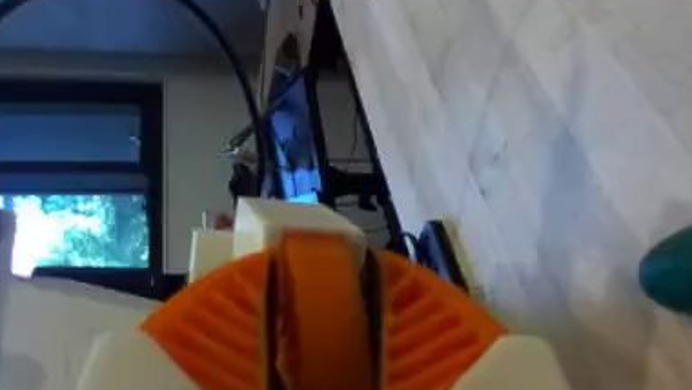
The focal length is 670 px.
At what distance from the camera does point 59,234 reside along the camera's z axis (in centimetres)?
339.8

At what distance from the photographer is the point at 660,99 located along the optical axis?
0.940ft

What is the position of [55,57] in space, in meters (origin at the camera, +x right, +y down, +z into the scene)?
(-1.668, -0.789, 3.790)

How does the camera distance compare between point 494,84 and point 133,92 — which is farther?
point 133,92

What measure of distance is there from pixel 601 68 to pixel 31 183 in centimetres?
364.7

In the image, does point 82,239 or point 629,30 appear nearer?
point 629,30

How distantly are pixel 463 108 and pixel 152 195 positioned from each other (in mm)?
3345

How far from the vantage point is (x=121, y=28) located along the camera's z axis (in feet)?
12.321

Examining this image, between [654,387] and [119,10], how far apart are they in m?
3.814

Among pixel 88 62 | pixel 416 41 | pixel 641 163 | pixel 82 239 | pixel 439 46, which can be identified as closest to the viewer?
pixel 641 163

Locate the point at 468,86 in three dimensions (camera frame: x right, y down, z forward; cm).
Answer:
(8.4, -7.4, 47.0)

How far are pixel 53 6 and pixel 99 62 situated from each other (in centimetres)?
39.1

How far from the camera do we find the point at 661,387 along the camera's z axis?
0.278 meters

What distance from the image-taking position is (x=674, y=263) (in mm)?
234

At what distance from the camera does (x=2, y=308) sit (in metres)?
0.294

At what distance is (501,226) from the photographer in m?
0.419

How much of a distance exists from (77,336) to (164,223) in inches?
130.28

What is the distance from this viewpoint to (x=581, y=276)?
1.102ft

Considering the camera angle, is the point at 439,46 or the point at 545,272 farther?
the point at 439,46

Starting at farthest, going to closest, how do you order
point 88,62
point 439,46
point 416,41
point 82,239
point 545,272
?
point 88,62
point 82,239
point 416,41
point 439,46
point 545,272

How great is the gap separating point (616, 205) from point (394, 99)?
0.337 m

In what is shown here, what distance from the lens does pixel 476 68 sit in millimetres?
461

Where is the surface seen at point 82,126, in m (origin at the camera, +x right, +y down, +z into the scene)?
(-1.495, -0.387, 3.734)
